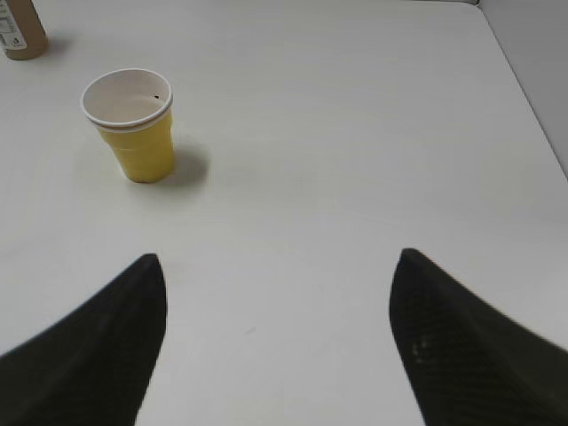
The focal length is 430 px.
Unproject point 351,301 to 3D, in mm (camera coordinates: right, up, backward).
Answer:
(50, -80, -335)

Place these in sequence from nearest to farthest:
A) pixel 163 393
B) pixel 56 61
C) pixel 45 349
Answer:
1. pixel 45 349
2. pixel 163 393
3. pixel 56 61

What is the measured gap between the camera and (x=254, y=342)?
314 mm

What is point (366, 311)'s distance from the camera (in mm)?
330

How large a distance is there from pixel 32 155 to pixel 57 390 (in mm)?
418

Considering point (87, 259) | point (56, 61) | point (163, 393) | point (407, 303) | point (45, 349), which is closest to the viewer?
point (45, 349)

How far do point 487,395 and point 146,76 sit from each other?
355 millimetres

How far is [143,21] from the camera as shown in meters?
0.553

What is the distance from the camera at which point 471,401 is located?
3.15 inches

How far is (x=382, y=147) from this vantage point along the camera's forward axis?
17.01 inches

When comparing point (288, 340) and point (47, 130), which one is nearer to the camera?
point (288, 340)

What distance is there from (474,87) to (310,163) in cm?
21.9

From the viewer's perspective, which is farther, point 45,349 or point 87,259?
point 87,259

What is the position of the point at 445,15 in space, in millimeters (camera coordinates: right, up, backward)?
(209, 237, -575)

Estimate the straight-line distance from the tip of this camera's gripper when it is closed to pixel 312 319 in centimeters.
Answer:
21.6

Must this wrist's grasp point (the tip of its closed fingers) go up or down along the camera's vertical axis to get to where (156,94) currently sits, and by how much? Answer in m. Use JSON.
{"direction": "up", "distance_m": 0.113}

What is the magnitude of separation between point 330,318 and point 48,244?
0.236 m

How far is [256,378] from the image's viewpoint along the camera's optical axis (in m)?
0.300

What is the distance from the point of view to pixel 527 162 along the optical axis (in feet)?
1.389

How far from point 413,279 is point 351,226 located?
0.271 m

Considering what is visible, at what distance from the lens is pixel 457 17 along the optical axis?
57.4 centimetres

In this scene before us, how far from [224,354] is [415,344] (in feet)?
0.751

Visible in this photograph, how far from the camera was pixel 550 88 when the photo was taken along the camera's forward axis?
0.443 meters

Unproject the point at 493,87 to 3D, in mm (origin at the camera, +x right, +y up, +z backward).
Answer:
(232, 122, -490)

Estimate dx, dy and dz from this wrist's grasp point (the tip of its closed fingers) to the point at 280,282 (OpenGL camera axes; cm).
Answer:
(-0.3, -4.2, -22.2)

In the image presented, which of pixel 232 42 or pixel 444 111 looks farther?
pixel 232 42

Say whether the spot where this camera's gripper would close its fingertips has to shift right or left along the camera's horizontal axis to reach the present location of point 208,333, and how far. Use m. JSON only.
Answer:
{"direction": "left", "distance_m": 0.055}
